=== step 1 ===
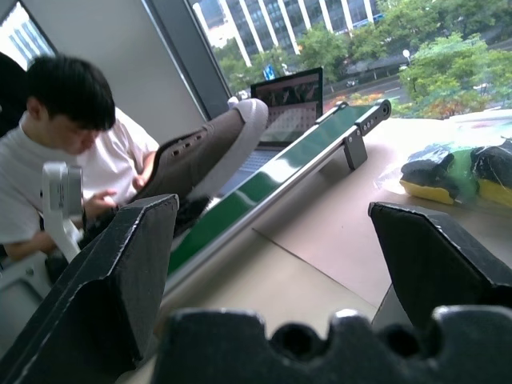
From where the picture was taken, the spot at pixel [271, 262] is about 45 cm away.
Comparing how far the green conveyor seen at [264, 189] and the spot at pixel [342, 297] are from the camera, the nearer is the spot at pixel [342, 297].
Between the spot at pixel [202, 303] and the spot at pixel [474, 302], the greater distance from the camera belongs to the spot at pixel [202, 303].
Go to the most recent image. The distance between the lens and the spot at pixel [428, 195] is 40 cm.
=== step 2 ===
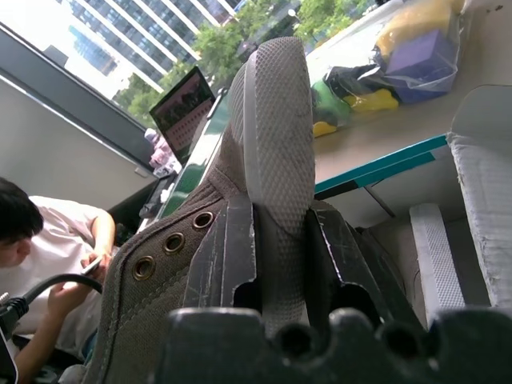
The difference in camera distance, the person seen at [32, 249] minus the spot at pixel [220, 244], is 85 cm.
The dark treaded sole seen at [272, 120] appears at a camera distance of 9 cm.
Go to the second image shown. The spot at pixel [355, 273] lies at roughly 6 cm from the camera.
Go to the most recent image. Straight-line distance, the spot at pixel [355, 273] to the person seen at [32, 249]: 110 cm.
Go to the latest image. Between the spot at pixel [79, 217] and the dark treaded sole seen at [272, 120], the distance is 108 cm.
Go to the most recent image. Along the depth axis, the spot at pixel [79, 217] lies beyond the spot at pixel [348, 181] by 76 cm.
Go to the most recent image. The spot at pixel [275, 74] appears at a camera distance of 9 cm.
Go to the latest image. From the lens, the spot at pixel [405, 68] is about 33 cm away.
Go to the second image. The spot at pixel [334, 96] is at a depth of 41 cm.
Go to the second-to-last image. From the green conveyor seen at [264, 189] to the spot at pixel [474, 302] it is 42 cm.
